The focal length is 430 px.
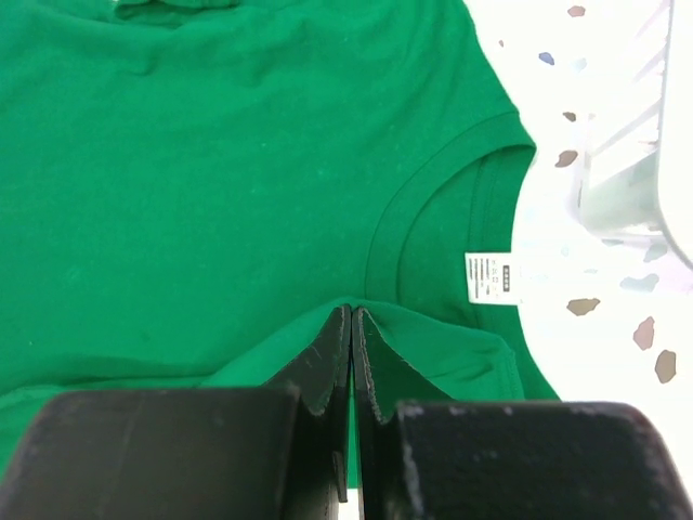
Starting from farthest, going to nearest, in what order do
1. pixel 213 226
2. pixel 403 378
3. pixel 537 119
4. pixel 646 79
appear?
pixel 213 226
pixel 537 119
pixel 646 79
pixel 403 378

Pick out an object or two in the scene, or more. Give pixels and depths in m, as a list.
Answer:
- white neck label [492, 276]: 0.262 m

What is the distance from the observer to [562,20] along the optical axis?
0.832 ft

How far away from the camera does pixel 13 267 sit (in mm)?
298

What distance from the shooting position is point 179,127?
11.08 inches

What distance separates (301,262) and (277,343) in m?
0.054

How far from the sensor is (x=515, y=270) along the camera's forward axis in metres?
0.261

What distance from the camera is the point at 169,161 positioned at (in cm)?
28.3

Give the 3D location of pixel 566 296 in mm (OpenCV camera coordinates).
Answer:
(129, 18, 259)

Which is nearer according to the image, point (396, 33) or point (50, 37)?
point (396, 33)

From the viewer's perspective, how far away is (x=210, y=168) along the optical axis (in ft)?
0.921

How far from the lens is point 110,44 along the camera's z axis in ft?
0.912

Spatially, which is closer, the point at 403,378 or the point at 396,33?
the point at 403,378

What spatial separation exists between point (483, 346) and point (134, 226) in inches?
9.50

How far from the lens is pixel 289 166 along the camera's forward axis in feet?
0.903

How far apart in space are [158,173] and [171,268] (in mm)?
64

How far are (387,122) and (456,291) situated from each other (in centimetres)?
11.4

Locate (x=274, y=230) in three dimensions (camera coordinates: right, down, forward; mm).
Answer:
(-52, -24, 277)
